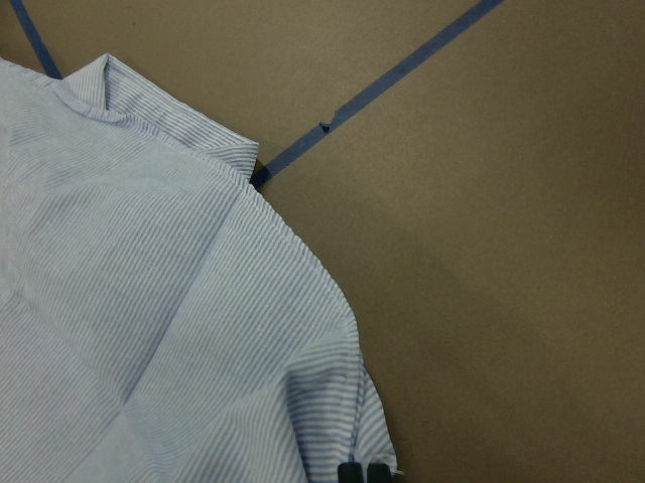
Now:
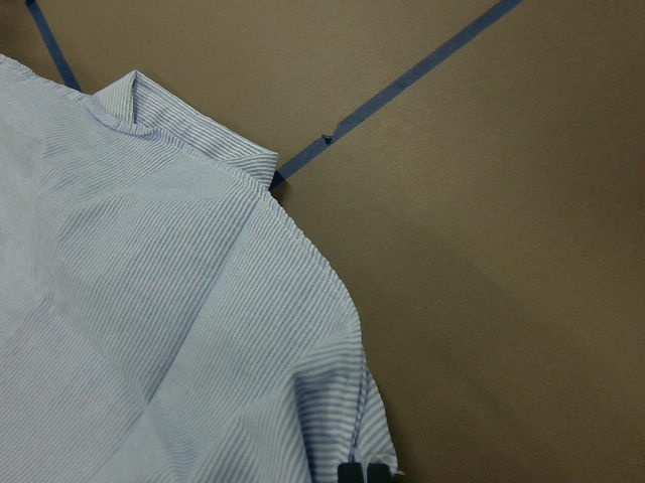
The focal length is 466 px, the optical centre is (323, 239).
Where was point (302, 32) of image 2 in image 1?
[296, 14]
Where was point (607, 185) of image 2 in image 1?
[620, 176]
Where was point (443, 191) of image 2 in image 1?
[449, 182]
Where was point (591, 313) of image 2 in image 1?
[605, 310]
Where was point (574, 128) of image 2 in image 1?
[585, 115]
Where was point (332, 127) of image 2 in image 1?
[330, 114]
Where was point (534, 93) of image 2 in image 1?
[542, 78]
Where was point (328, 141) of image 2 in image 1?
[325, 129]
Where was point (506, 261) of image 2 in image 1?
[515, 255]
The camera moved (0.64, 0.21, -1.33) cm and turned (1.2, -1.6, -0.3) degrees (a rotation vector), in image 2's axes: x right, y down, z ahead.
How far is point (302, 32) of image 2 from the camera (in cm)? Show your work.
Same point in image 1: (296, 14)
Lens distortion: small
Without the rotation = (296, 14) rotated by (-1.2, 1.6, 0.3) degrees = (310, 26)
Disparity in x = 310 - 302 = 8 px, too small to triangulate
Depth by eye: about 33.4 cm
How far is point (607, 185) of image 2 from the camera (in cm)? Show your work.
Same point in image 1: (620, 176)
Lens distortion: small
Without the rotation = (620, 176) rotated by (-1.2, 1.6, 0.3) degrees = (638, 186)
Disparity in x = 638 - 607 = 31 px
Pixels from centre = 638 - 323 = 315 px
Depth = (focal length * move right - pixels from centre * move ahead) / disparity = (466 * 0.64 - 315 * (-1.33)) / 31 = (298.24 - (-418.95)) / 31 = 717.19 / 31 = 23.1 cm
